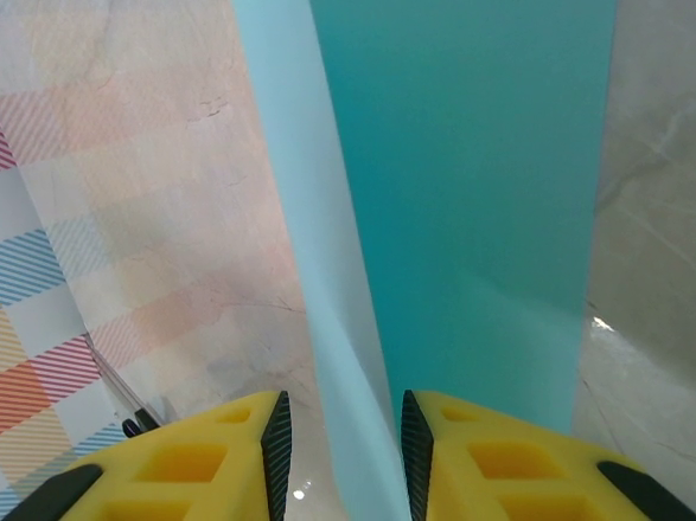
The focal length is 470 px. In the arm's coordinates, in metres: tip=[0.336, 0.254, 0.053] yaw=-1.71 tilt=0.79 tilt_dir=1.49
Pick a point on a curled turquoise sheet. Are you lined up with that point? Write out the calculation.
Curled turquoise sheet: at (466, 59)
Going straight down, the gripper lands at: (463, 317)
Error right in the picture ≈ -0.007 m
Error up in the picture ≈ 0.063 m
Picture right, in the arm's axes = (cos(yaw), sin(yaw)) = (cos(-1.71), sin(-1.71)) = (-0.139, -0.990)
Picture up, in the arm's axes = (-sin(yaw), cos(yaw)) = (0.990, -0.139)
Move = error right × picture right + error up × picture up = -0.007 × (-0.139, -0.990) + 0.063 × (0.990, -0.139) = (0.063, -0.002) m
Target = tip + move = (0.336, 0.254) + (0.063, -0.002) = (0.399, 0.252) m
Distance to move = √(0.063² + (-0.002)²) = 0.063 m
Lined up (within 0.02 m)? 0.063 ≥ 0.02, so no
